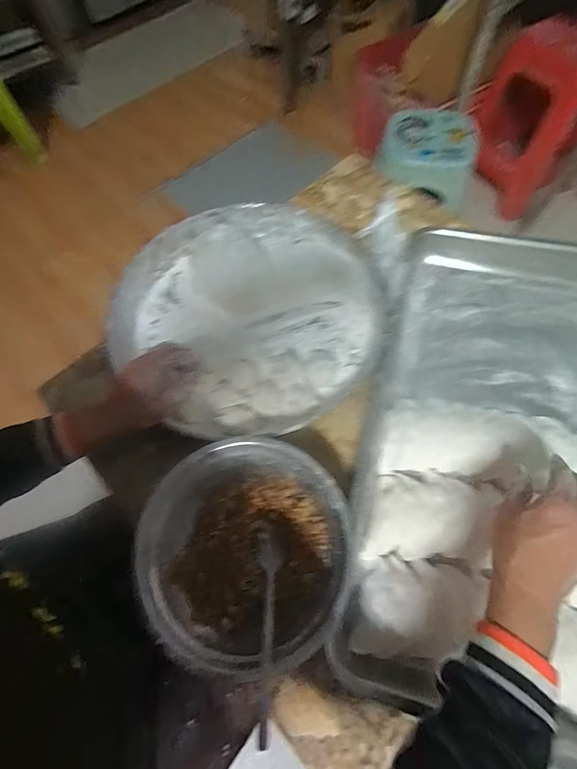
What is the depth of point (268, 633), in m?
0.35
